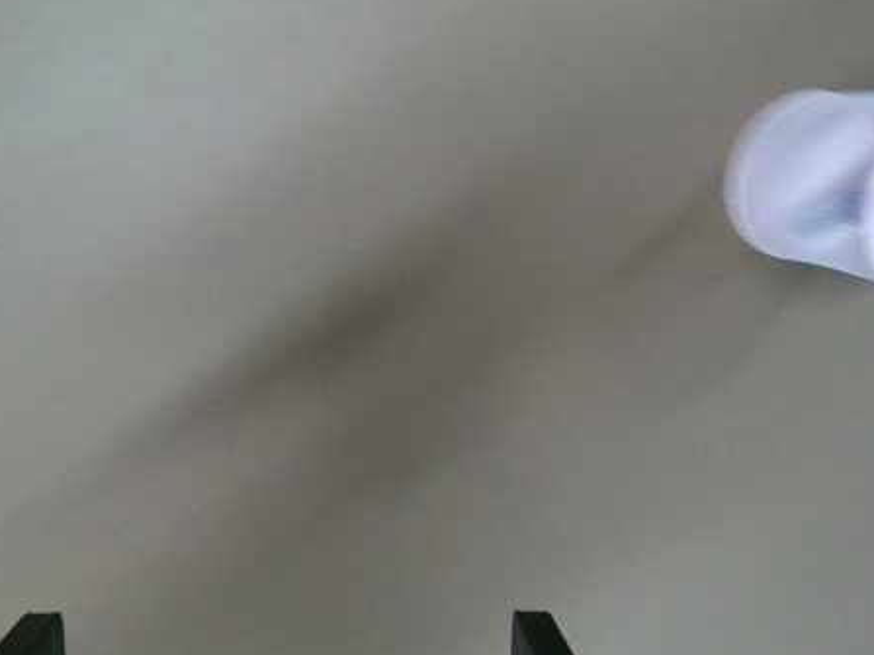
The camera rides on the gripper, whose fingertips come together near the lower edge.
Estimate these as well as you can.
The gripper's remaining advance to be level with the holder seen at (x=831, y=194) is 16 cm.
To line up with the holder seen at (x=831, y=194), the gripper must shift right.
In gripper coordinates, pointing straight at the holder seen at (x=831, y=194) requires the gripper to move up.
